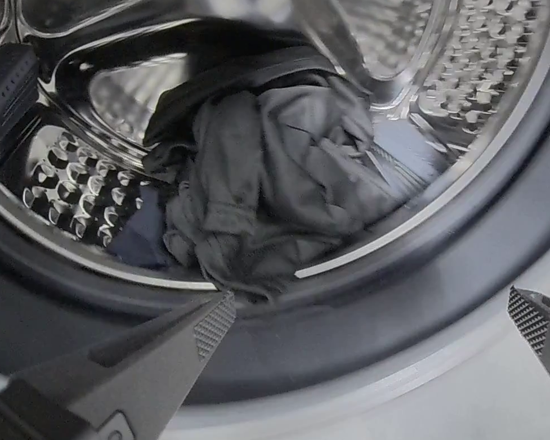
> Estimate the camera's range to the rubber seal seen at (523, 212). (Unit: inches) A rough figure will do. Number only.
5
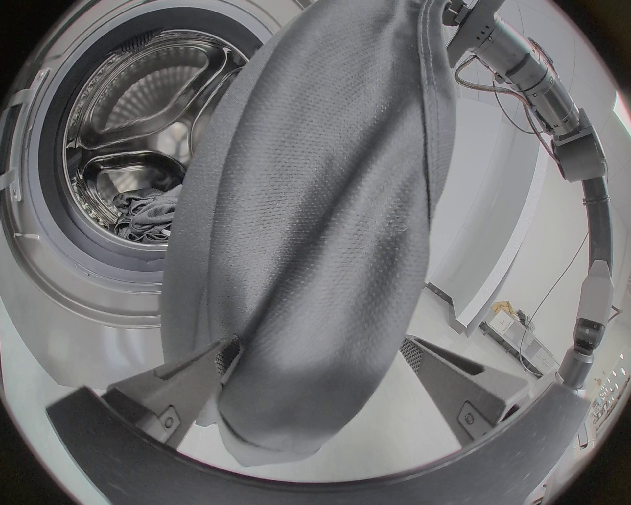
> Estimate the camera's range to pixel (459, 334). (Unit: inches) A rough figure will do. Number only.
45
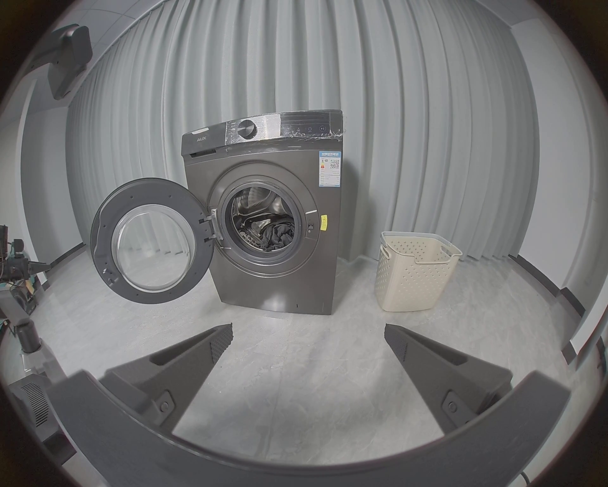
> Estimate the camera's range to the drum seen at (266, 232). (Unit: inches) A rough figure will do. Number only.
29
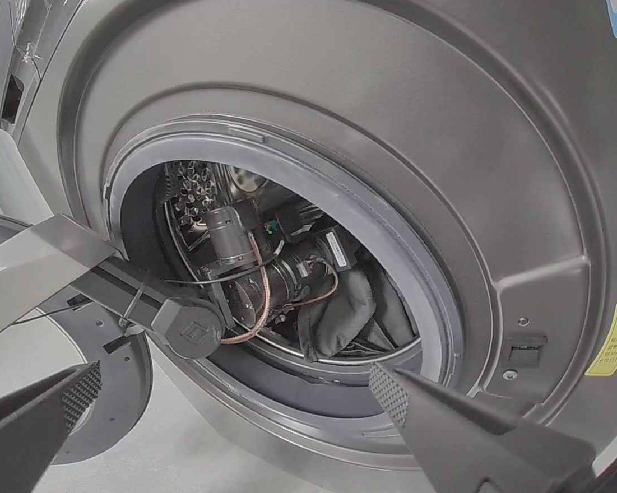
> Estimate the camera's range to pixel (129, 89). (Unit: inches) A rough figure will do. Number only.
5
